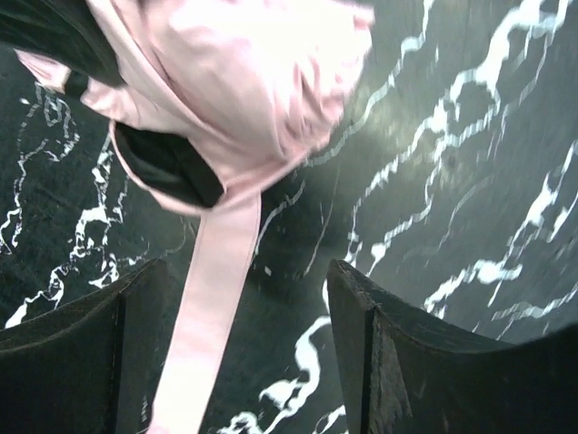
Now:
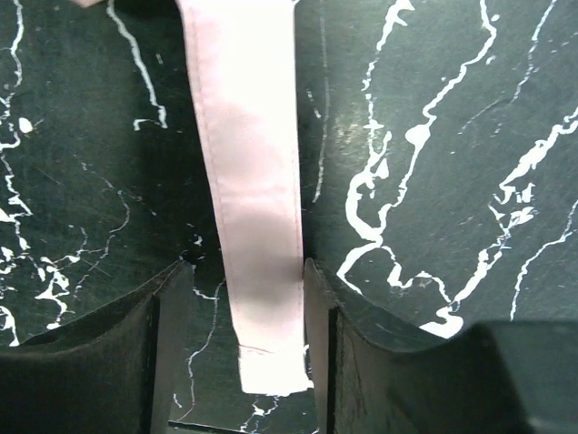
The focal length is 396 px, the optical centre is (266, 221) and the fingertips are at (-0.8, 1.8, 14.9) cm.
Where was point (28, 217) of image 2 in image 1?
[118, 224]
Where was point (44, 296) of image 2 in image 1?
[95, 282]
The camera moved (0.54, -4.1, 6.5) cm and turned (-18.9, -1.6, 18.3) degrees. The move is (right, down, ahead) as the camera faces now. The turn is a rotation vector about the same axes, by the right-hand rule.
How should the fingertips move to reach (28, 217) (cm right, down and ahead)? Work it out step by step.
Match in image 1: (118, 224)
Lens distortion: small
Without the rotation = (118, 224) rotated by (18.9, 1.6, -18.3) degrees = (113, 139)
Parallax in x = 113 - 28 = 85 px
Pixels from centre = 113 - 266 = -153 px
Depth = (focal length * move right - pixels from centre * move ahead) / parallax = (396 * 0.54 - (-153) * 6.5) / 85 = (213.84 - (-994.5)) / 85 = 1208.34 / 85 = 14.2 cm
Right of the camera = (x - centre x) * depth / focal length = (28 - 266) * 14.2 / 396 = -8.5 cm
Down from the camera = (y - centre y) * depth / focal length = (217 - 221) * 14.2 / 396 = -0.1 cm
From the fingertips = (right, down, depth) - fingertips = (-8.5, -0.1, 14.2) - (-0.8, 1.8, 14.9) = (-7.7, -1.9, -0.7) cm
If I closed now, would that point be between the fingertips? no
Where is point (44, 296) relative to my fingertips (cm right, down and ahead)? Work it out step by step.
Match in image 1: (95, 282)
Lens distortion: small
Without the rotation = (95, 282) rotated by (18.9, 1.6, -18.3) degrees = (117, 200)
Parallax in y = 200 - 296 = -96 px
Pixels from centre = 200 - 221 = -21 px
Depth = (focal length * move down - pixels from centre * move ahead) / parallax = (396 * (-4.1) - (-21) * 6.5) / (-96) = (-1623.6 - (-136.5)) / (-96) = -1487.1 / (-96) = 15.5 cm
Right of the camera = (x - centre x) * depth / focal length = (44 - 266) * 15.5 / 396 = -8.7 cm
Down from the camera = (y - centre y) * depth / focal length = (296 - 221) * 15.5 / 396 = 2.9 cm
From the fingertips = (right, down, depth) - fingertips = (-8.7, 2.9, 15.5) - (-0.8, 1.8, 14.9) = (-7.9, 1.1, 0.6) cm
If I closed now, would that point be between the fingertips? no
